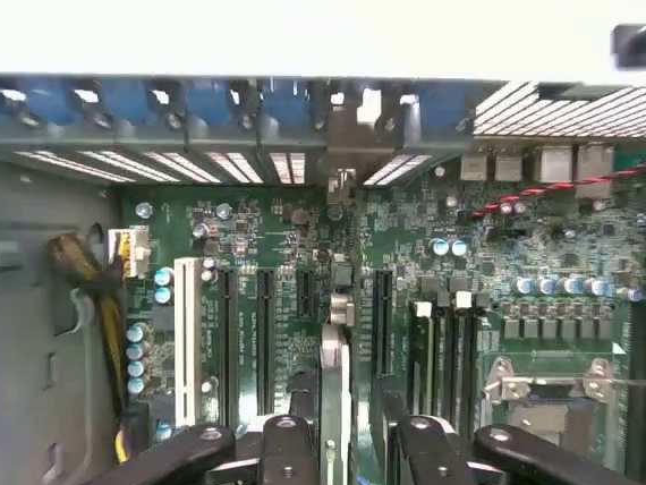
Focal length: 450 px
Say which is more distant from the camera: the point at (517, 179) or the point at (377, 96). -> The point at (517, 179)
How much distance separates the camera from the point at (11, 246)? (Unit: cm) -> 15.4 cm
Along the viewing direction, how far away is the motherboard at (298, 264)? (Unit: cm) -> 23.7 cm
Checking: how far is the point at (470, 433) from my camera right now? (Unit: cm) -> 24.1 cm
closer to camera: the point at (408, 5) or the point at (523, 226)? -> The point at (408, 5)
